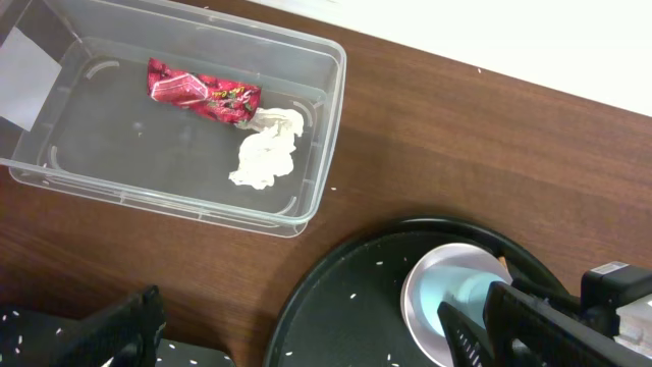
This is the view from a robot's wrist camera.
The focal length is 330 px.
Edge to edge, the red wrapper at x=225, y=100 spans 5 cm.
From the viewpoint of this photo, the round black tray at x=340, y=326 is 35 cm away.
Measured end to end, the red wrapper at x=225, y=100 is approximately 13 cm.
